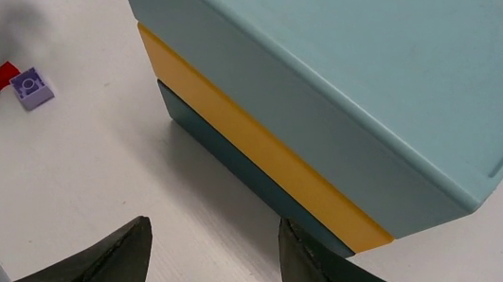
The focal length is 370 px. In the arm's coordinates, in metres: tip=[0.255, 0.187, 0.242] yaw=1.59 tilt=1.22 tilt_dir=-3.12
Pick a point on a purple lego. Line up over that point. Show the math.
Purple lego: at (31, 89)
Where the gripper would land: (225, 277)
Gap right in the image: about -0.216 m
Gap up in the image: about 0.197 m
Image right, in the arm's axes = (cos(yaw), sin(yaw)) = (cos(1.59), sin(1.59)) = (-0.019, 1.000)
Image up, in the arm's axes = (-sin(yaw), cos(yaw)) = (-1.000, -0.019)
Move = gap right * image right + gap up * image up = -0.216 * (-0.019, 1.000) + 0.197 * (-1.000, -0.019) = (-0.193, -0.220) m
Target = tip + move = (0.255, 0.187) + (-0.193, -0.220) = (0.062, -0.033) m
Length of the move = sqrt((-0.193)^2 + (-0.220)^2) = 0.293 m
Lined up before the move (within 0.02 m)? 0.293 >= 0.02, so no
